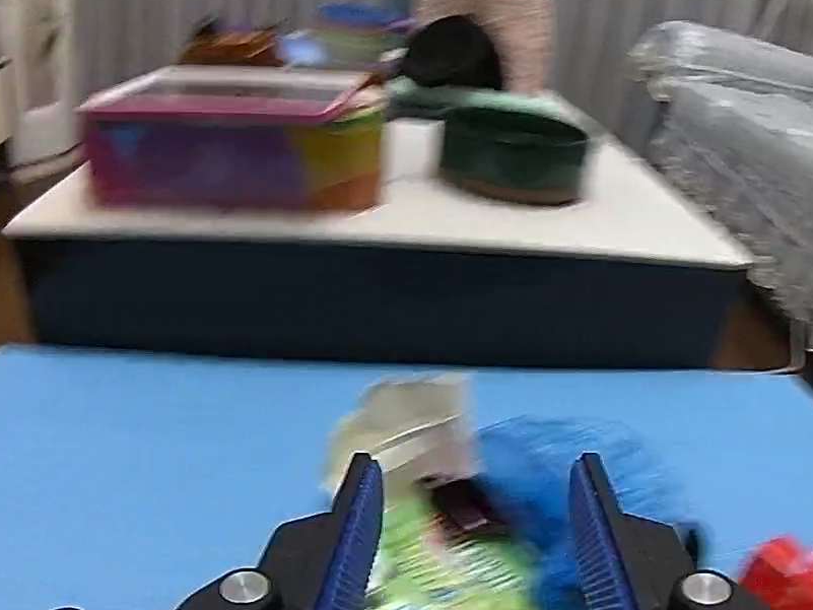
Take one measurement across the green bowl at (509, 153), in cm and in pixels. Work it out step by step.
Actual size: about 12.2 cm
Edge pixels: (442, 141), (585, 162)
Apparent size = sqrt((585 - 442)^2 + (162 - 141)^2) = 145 px
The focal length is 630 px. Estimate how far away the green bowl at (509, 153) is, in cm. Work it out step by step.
Depth = focal length * actual size / apparent size = 630 * 12.2 / 145 = 53.0 cm
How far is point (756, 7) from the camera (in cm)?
211.9
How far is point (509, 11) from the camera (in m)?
0.873
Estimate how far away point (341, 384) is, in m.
0.438
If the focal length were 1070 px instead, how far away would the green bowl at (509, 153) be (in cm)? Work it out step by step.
Depth = focal length * actual size / apparent size = 1070 * 12.2 / 145 = 90.0 cm
